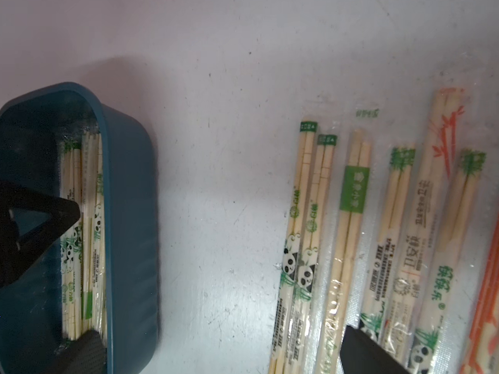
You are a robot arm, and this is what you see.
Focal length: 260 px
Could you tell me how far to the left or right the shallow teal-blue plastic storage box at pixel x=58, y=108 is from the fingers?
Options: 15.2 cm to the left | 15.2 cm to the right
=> 15.2 cm to the left
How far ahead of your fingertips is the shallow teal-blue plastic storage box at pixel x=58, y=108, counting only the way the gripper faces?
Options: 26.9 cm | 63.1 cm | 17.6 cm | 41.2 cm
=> 17.6 cm
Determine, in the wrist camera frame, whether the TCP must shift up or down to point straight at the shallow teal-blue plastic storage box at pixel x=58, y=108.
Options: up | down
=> up
